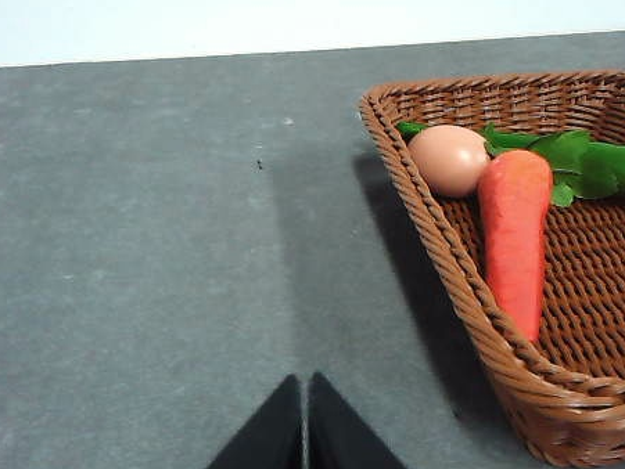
| nearer item, the green vegetable located at (606, 165) vs point (291, 43) | the green vegetable located at (606, 165) |
| d(the orange carrot located at (517, 231), the brown wicker basket located at (573, 390)) | 12.9 cm |
| the orange carrot located at (517, 231) depth estimate | 31.0 cm |
